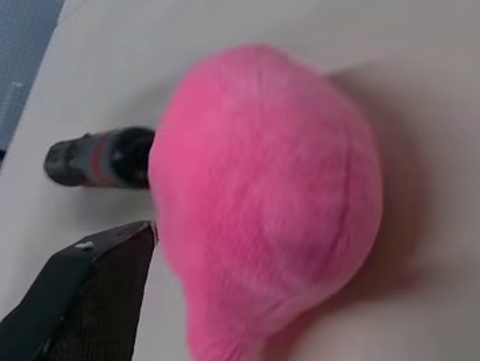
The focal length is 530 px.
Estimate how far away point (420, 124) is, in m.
0.139
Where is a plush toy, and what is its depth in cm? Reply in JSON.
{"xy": [265, 175], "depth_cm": 12.0}
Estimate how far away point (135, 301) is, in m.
0.090
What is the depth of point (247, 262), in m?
0.125
